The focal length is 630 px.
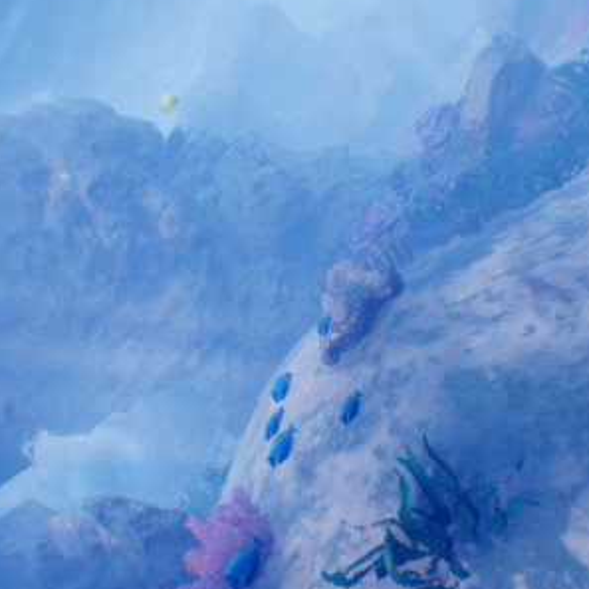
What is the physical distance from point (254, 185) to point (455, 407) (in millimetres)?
10506

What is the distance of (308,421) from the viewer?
9.88m

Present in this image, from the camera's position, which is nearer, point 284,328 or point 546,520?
point 546,520

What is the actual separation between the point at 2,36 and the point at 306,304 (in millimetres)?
12811

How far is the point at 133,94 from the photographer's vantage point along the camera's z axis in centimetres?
4600

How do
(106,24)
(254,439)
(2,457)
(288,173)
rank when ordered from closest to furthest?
1. (254,439)
2. (2,457)
3. (288,173)
4. (106,24)

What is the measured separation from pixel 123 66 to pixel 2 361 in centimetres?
2670

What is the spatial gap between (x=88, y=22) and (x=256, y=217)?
1510 centimetres

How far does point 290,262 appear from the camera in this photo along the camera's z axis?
55.1ft

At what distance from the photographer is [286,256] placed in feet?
55.7

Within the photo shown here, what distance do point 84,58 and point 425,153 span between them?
20606 mm

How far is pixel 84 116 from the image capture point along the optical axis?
16.5 m

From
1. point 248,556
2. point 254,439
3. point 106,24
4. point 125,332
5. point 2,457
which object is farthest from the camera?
point 106,24

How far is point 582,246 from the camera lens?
28.0 feet

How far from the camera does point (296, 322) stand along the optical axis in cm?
1637

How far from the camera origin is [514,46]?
14.7m

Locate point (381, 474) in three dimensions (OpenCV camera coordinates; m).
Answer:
(1.09, 2.24, 7.56)

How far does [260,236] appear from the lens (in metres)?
16.7

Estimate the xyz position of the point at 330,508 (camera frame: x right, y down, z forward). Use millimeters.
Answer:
(476, 2768, 7902)

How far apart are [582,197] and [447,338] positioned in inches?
157

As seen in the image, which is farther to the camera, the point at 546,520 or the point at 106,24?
the point at 106,24

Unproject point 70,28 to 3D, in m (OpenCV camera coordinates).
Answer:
(-8.28, -9.80, 25.38)

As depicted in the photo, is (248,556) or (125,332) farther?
(125,332)
